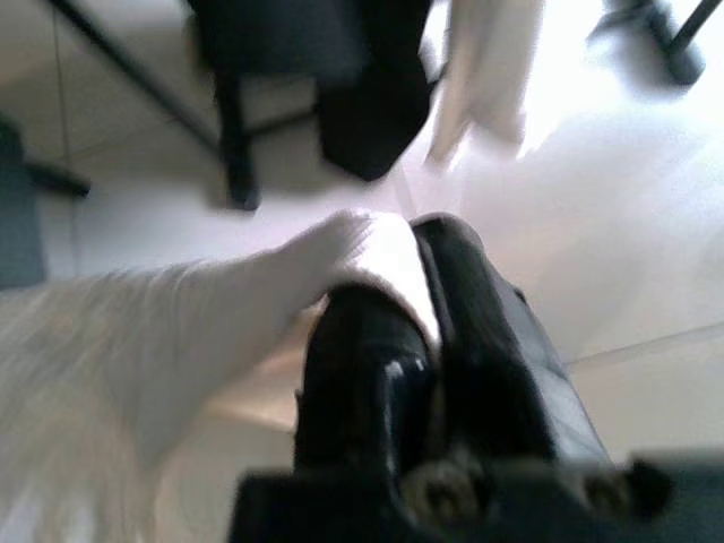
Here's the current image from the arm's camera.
The picture puts point <458, 492> at a depth of 2.4 inches.
The picture puts point <135, 227> at a depth of 30.1 inches.
The picture puts point <455, 482> at a depth of 2.5 inches.
The picture puts point <691, 33> at a depth of 24.6 inches.
